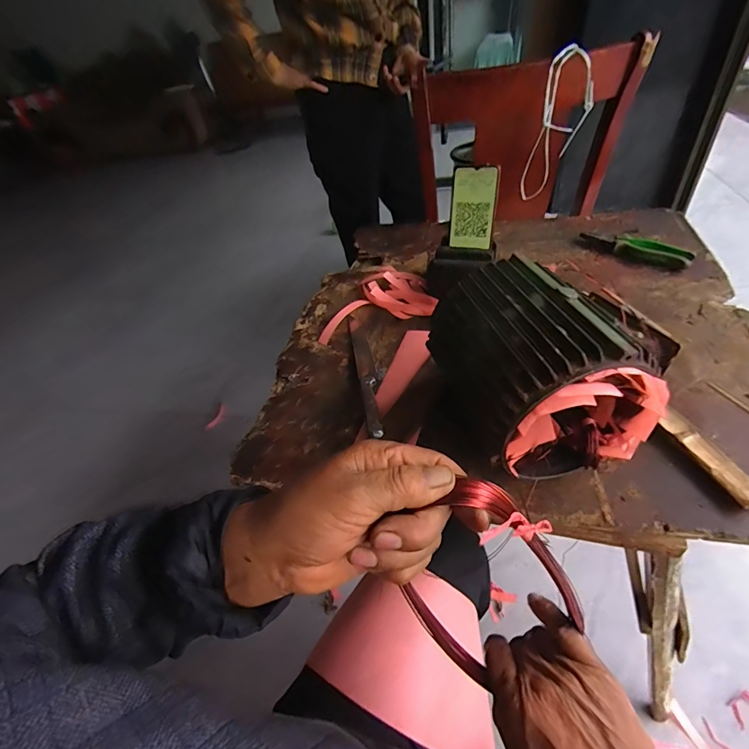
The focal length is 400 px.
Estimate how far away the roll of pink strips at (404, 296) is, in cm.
77.7
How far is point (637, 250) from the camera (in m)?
0.744
